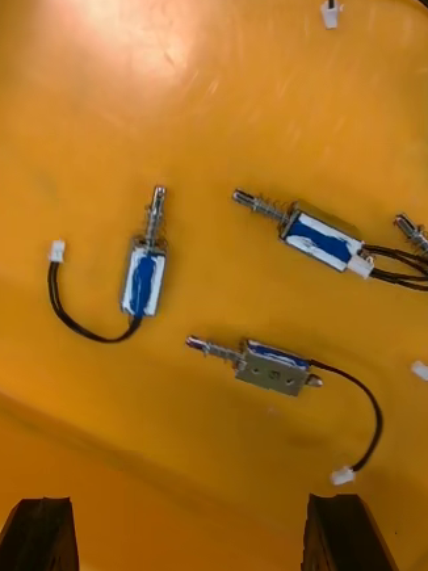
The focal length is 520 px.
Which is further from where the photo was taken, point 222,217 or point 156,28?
point 222,217

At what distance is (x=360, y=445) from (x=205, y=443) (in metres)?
0.074

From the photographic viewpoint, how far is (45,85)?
19.2cm

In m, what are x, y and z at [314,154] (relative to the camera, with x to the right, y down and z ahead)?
(0.040, -0.052, 0.203)

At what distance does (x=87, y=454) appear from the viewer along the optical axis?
0.238 meters

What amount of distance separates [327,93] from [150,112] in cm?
6.8

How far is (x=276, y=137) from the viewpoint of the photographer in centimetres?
20.1

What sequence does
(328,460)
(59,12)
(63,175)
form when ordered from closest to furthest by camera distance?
(59,12) < (63,175) < (328,460)

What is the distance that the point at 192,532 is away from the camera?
233 mm

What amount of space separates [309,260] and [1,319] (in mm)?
136

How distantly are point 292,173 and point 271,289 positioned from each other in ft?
0.162

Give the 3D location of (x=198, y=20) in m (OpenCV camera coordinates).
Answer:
(-0.006, -0.098, 0.186)

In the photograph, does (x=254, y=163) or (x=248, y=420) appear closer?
(x=254, y=163)

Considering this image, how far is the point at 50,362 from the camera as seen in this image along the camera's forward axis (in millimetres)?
232

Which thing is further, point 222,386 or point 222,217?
point 222,386

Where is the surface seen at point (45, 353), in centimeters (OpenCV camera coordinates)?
(-7.6, 3.1, 23.1)

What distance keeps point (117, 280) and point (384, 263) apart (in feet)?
0.369

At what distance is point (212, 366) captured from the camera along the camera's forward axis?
0.235 metres

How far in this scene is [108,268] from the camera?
0.713 feet

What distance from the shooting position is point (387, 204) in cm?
21.1

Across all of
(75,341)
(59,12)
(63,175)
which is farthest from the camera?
(75,341)

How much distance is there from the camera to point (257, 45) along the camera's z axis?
0.189m

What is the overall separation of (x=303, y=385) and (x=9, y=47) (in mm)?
186
